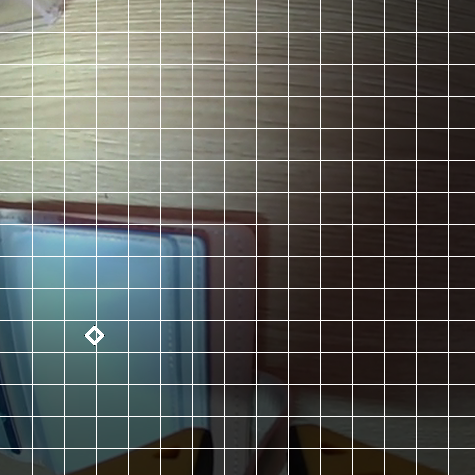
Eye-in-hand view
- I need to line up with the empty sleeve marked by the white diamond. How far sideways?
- 47 millimeters to the left, more or less.
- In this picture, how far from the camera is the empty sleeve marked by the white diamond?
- 122 millimeters from the camera.
